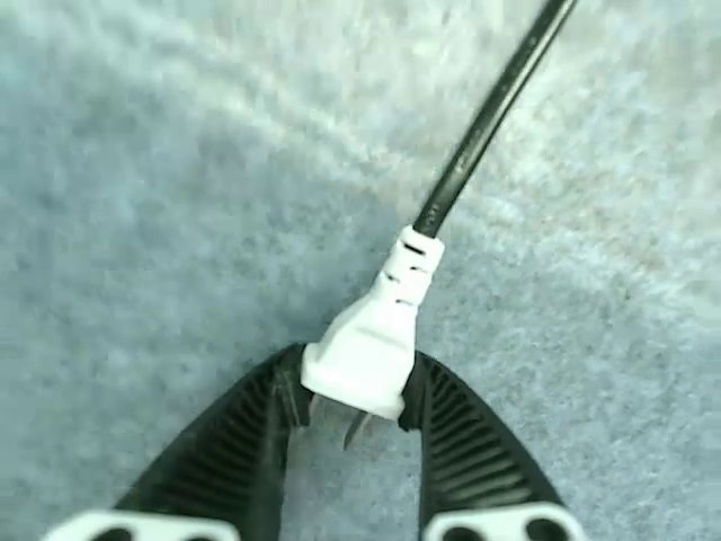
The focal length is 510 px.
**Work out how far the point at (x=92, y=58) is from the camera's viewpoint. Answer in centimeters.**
~11 cm.

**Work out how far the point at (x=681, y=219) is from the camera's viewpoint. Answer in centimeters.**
~15 cm.

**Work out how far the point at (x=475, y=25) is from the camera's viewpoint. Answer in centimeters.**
~12 cm.

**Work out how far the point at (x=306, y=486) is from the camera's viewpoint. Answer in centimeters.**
~15 cm.

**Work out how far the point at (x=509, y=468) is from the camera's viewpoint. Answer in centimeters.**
~9 cm.

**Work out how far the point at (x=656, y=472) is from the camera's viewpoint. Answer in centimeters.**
~18 cm.

